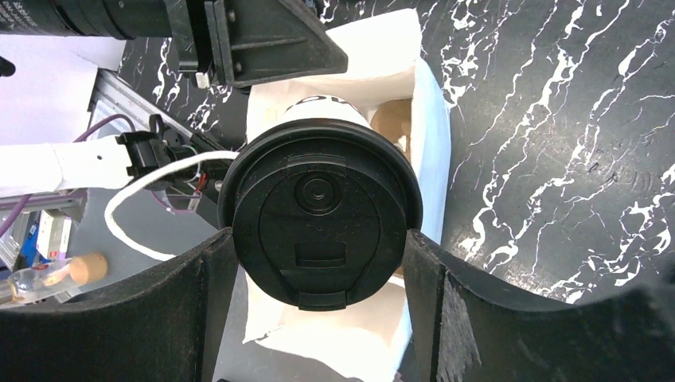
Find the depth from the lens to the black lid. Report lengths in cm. Around 13.2 cm
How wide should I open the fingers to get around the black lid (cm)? Around 7.8 cm
